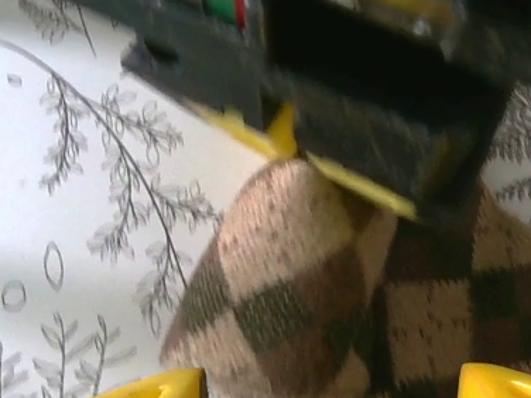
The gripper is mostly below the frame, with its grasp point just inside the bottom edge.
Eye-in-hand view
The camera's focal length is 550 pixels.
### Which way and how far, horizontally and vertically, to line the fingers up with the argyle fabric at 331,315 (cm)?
Left by 0.0 centimetres, up by 0.3 centimetres

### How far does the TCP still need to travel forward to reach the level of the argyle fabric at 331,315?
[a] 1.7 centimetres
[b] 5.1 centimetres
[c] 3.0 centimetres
a

